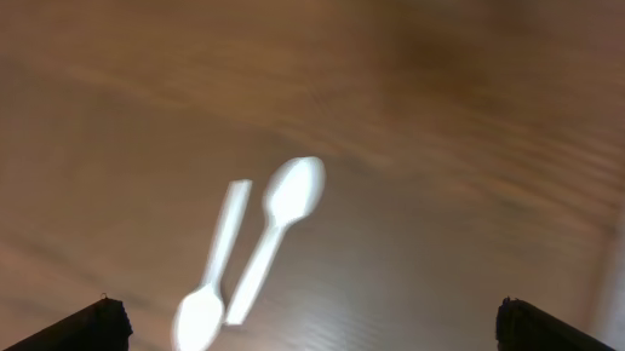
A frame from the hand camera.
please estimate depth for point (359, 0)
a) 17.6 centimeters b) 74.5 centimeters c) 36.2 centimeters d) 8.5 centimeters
c)
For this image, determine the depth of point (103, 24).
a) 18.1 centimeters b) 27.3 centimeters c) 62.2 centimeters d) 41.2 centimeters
d)
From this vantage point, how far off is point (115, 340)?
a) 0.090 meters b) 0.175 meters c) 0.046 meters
a)
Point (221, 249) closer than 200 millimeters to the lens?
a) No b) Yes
a)
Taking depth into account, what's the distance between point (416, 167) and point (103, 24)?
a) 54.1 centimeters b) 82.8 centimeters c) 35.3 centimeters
c)
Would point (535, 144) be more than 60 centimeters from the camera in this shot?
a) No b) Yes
a)
